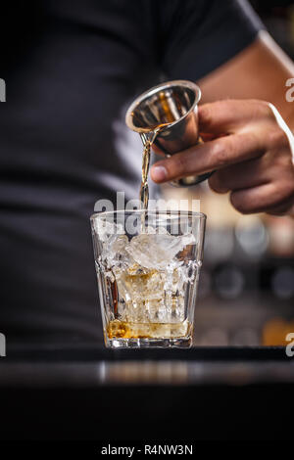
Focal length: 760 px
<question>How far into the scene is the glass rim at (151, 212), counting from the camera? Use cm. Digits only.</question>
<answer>53.8</answer>
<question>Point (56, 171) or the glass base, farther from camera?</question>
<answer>point (56, 171)</answer>
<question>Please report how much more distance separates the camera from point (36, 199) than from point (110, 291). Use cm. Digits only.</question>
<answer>18.6</answer>
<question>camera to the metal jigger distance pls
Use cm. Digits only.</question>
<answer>58.6</answer>
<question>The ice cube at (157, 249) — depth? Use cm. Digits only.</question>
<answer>54.9</answer>
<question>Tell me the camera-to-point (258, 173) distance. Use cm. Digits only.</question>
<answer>66.0</answer>
